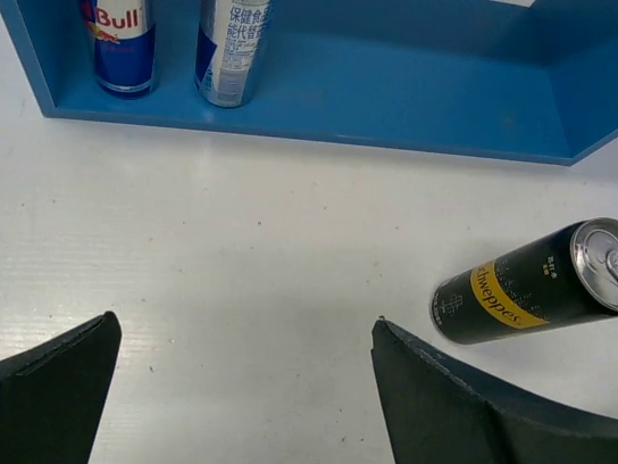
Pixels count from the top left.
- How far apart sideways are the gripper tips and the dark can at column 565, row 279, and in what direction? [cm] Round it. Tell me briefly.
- Looks like 17 cm right.
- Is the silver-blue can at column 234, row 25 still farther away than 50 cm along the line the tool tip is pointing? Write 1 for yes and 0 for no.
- 0
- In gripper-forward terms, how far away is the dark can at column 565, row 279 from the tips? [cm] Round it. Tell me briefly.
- Roughly 7 cm.
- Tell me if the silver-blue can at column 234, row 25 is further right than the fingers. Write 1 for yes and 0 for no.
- 0
